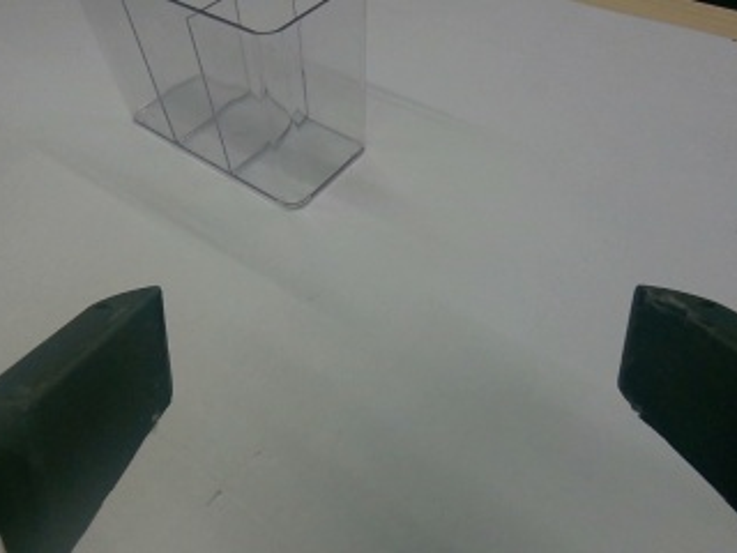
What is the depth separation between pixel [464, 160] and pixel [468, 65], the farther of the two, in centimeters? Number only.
5.1
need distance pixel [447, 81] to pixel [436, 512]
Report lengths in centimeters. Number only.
23.5
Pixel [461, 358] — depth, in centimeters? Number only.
19.0
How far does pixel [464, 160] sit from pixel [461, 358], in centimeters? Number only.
11.2
